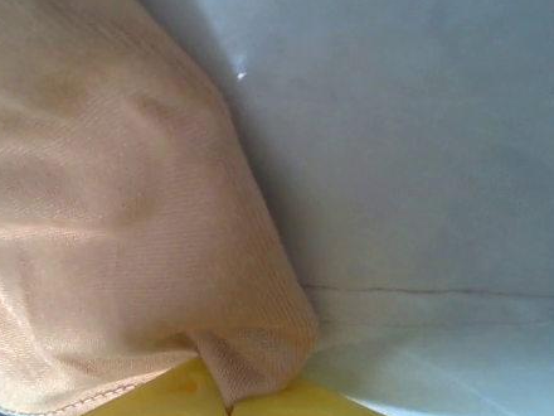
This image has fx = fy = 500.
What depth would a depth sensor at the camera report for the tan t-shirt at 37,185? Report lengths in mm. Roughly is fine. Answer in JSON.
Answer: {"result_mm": 66}
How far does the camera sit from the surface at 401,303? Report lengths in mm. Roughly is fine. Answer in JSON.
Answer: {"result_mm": 65}
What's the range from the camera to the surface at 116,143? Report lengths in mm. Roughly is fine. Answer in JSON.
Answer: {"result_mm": 57}
